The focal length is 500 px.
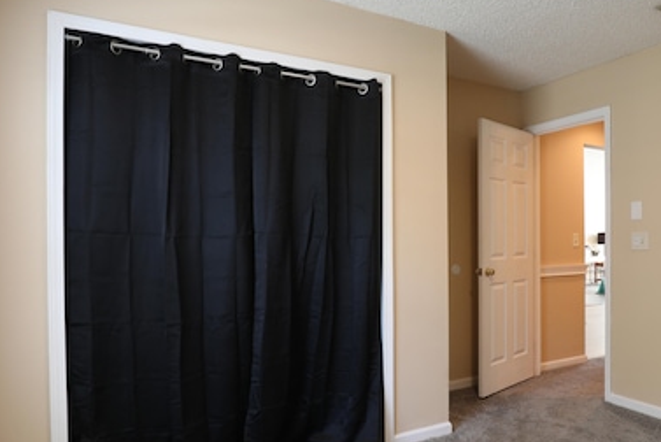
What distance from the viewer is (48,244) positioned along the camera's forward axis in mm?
2236

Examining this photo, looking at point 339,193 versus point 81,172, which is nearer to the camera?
point 81,172

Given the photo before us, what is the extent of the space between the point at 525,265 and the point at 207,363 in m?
2.53

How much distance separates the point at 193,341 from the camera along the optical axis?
2422mm

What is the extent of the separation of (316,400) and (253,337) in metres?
0.51

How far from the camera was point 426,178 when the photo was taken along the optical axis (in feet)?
9.61

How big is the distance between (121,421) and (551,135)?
145 inches

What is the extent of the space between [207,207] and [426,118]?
1351 mm

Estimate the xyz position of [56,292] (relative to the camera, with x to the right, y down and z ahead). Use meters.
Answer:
(-1.06, 0.29, 2.23)

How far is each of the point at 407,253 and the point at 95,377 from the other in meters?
1.59

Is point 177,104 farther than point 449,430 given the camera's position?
No

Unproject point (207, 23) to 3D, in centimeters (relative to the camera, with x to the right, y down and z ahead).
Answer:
(-55, -92, 253)

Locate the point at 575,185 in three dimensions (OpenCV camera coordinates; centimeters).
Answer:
(224, -33, 425)

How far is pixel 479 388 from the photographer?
3.48 m

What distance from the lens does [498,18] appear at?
2.78 meters

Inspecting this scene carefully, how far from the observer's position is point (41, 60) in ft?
7.43

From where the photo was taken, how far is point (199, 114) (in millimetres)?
2467

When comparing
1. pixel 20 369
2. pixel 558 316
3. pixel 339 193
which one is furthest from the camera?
pixel 558 316

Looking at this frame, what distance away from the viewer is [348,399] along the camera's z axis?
2.70 meters

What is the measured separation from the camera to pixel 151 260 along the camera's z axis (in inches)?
92.7

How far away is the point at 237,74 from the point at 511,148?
221 cm

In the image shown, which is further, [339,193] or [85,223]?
[339,193]

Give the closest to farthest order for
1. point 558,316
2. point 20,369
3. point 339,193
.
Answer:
1. point 20,369
2. point 339,193
3. point 558,316
